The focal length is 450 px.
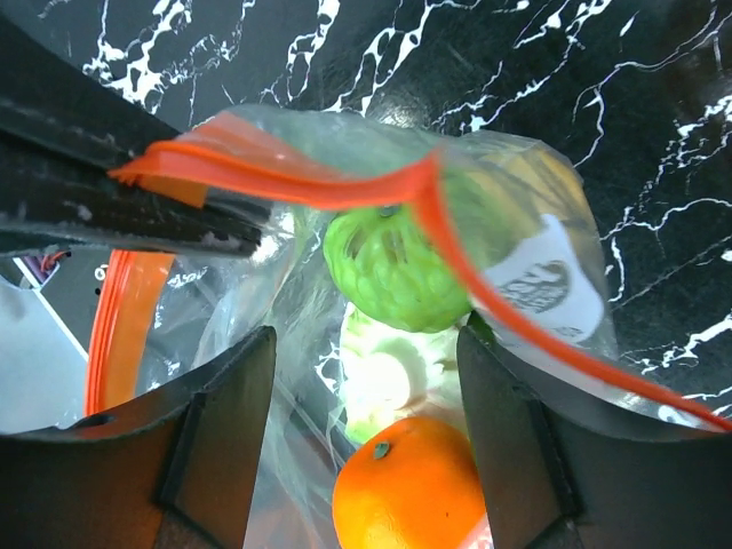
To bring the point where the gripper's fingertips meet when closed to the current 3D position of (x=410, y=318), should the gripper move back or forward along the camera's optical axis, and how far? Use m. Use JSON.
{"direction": "forward", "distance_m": 0.020}

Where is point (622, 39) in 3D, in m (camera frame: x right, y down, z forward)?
(0.143, -0.136, 0.251)

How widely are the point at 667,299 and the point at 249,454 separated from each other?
260 millimetres

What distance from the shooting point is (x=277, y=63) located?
304 mm

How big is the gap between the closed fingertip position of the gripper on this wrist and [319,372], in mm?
192

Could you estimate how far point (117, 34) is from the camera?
1.086 ft

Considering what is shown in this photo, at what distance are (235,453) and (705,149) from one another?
28.7cm

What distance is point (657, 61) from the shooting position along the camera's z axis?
249 millimetres

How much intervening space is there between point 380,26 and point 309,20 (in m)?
0.049

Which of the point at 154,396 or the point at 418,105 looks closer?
the point at 154,396

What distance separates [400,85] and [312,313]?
163 mm

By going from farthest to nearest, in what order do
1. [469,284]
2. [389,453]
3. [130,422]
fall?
[389,453] → [469,284] → [130,422]

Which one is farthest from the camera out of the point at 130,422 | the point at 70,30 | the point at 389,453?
the point at 70,30

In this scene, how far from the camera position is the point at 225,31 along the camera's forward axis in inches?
12.18

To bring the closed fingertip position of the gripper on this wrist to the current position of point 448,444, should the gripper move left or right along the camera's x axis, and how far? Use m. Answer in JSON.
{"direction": "right", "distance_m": 0.036}

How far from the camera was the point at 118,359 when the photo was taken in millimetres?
106

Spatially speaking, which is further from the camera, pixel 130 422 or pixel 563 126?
pixel 563 126

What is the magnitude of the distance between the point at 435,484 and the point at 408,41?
0.253 m

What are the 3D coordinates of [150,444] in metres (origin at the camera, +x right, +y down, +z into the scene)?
(-0.032, 0.024, 0.066)

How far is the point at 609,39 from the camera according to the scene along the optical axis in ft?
0.829

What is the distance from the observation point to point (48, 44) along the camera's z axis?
13.71 inches

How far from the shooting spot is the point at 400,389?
230 millimetres

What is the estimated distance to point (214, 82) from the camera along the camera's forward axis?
31.8cm

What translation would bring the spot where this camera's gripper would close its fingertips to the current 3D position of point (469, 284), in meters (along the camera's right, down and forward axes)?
(0.038, -0.018, 0.016)

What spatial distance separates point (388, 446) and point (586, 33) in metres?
0.251

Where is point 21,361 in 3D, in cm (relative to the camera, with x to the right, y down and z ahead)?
(-32.4, 7.6, 41.0)

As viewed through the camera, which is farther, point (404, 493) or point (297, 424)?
point (297, 424)
